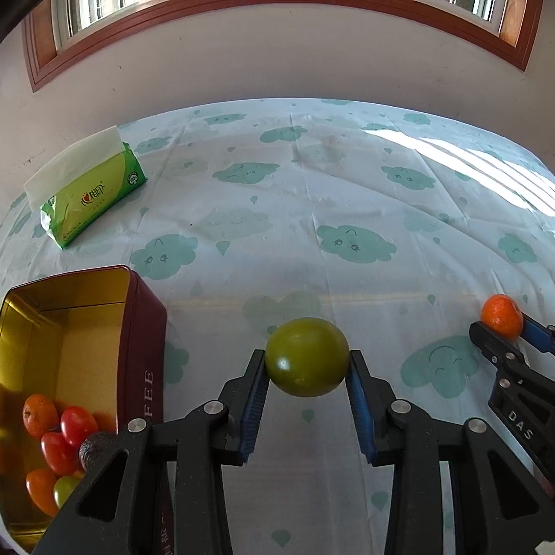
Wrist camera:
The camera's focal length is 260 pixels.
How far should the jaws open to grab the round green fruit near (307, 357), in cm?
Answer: 3.4
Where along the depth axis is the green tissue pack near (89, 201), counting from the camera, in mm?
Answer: 198
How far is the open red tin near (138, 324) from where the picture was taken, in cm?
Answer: 13.0
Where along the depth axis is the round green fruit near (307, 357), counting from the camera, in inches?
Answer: 3.8
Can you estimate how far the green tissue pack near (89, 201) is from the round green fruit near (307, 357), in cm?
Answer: 28.2
